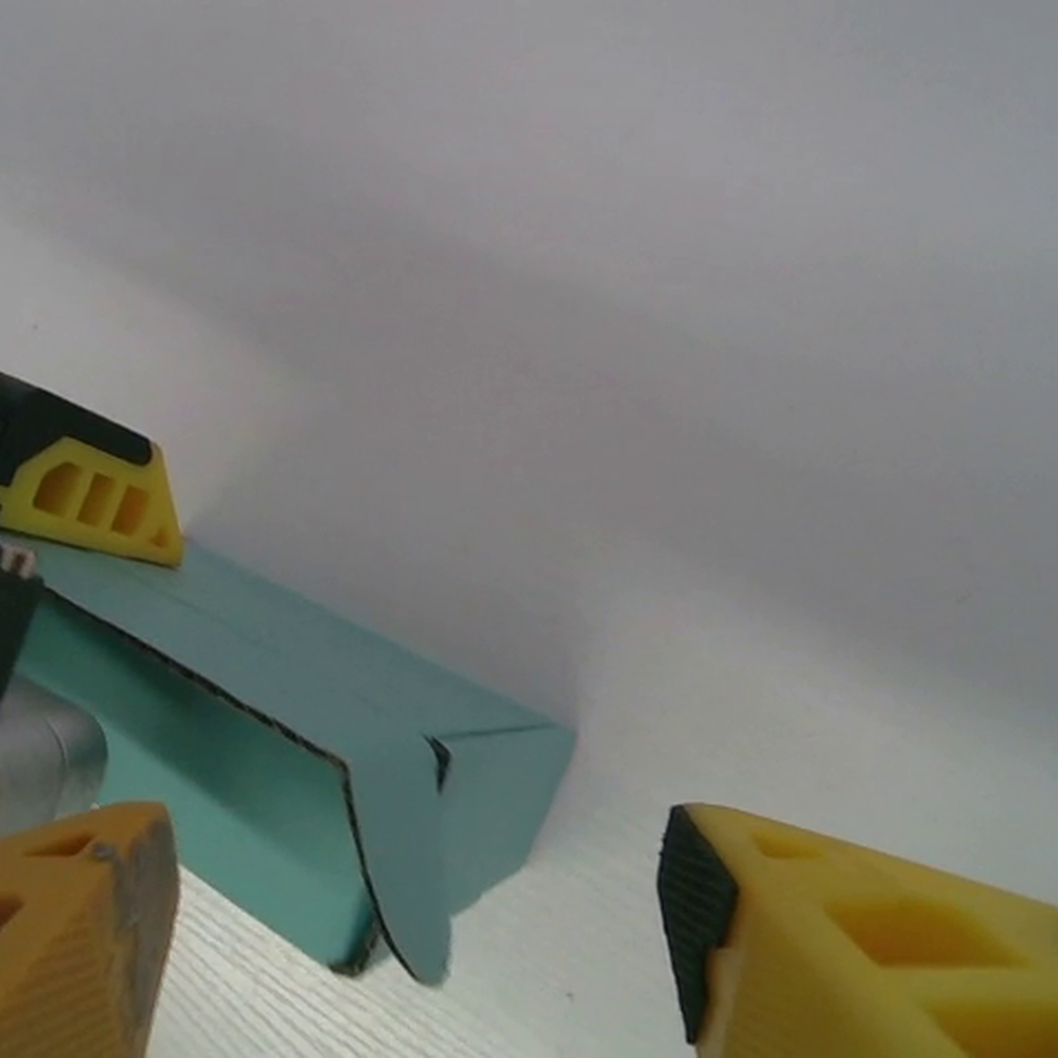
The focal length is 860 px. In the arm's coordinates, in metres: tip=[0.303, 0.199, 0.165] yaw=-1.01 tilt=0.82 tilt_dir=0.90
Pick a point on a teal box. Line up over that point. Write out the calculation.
Teal box: pixel (351, 792)
Spot straight below the gripper: (612, 817)
Offset right in the picture: about -0.014 m
Offset up in the picture: about 0.006 m
Picture right, in the arm's axes = (cos(yaw), sin(yaw)) = (cos(-1.01), sin(-1.01)) = (0.532, -0.847)
Picture up, in the arm's axes = (-sin(yaw), cos(yaw)) = (0.847, 0.532)
Move = offset right * picture right + offset up * picture up = -0.014 * (0.532, -0.847) + 0.006 * (0.847, 0.532) = (-0.002, 0.015) m
New position = tip + move = (0.303, 0.199) + (-0.002, 0.015) = (0.301, 0.214) m
Length of the move = sqrt((-0.002)^2 + 0.015^2) = 0.015 m
Lined up before the move (within 0.02 m)? 0.015 < 0.02, so yes
